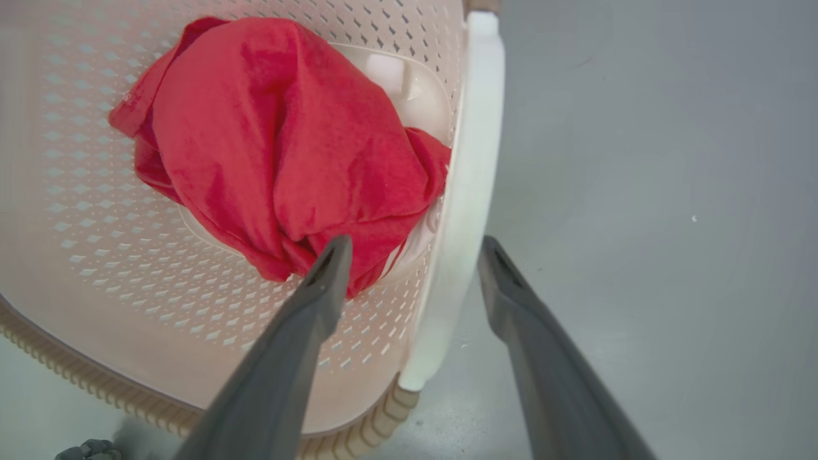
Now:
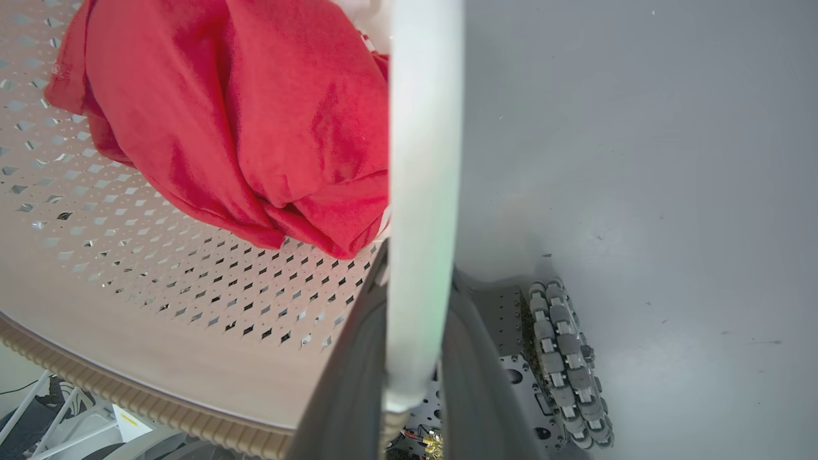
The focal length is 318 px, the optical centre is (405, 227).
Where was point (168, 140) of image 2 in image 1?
moved
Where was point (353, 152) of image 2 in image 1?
moved
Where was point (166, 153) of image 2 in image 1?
moved
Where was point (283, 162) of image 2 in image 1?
moved
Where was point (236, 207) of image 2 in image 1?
moved
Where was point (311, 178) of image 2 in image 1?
moved
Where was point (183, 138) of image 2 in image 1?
moved
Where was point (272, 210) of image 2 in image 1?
moved
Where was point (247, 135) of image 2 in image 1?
moved
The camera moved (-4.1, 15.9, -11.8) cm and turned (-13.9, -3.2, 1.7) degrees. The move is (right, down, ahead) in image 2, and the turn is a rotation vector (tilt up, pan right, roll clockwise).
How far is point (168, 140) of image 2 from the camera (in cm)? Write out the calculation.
Match in image 1: it moved, so can't triangulate
Depth by eye ≈ 19.7 cm
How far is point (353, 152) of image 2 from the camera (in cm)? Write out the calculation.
Match in image 1: it moved, so can't triangulate
Depth by eye ≈ 19.4 cm
